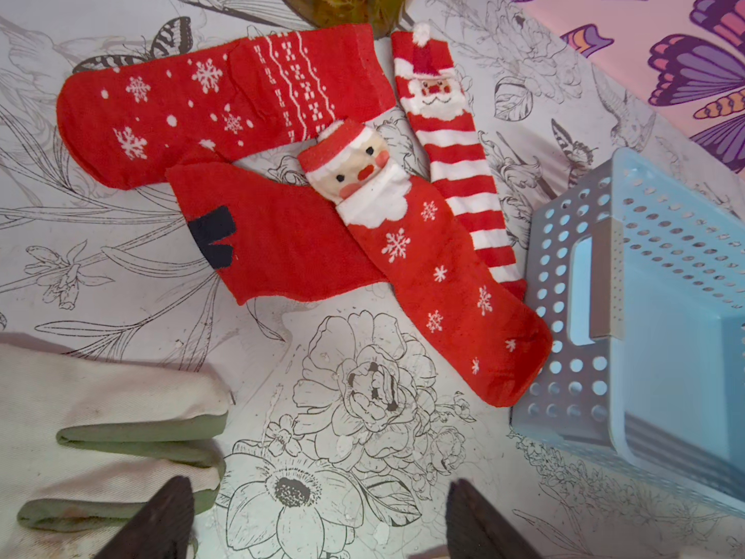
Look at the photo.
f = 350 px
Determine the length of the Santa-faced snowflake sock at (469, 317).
23.7 cm
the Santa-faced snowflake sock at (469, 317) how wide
7.3 cm
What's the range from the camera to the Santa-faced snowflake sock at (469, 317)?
26.5 cm
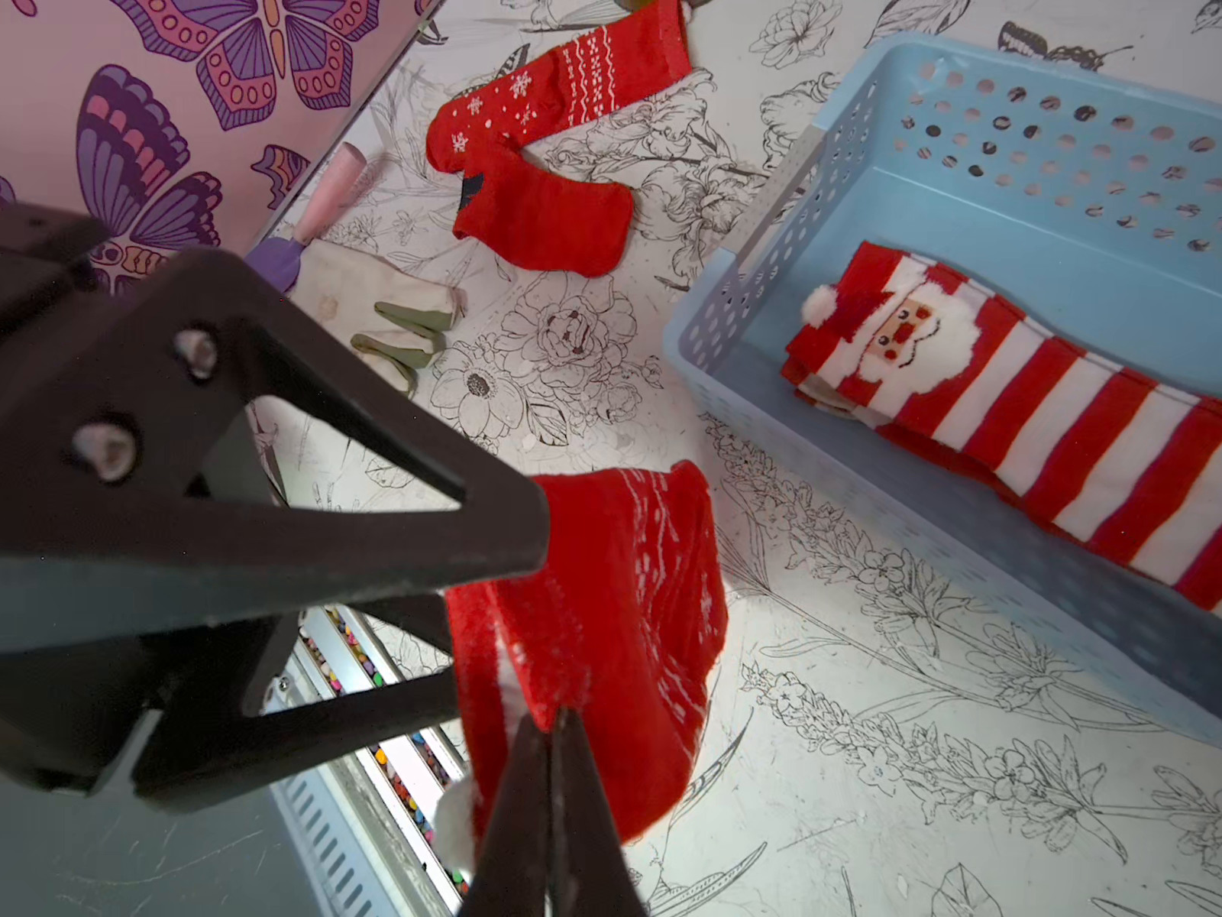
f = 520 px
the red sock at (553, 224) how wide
7.8 cm
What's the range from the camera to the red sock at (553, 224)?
42.2 cm
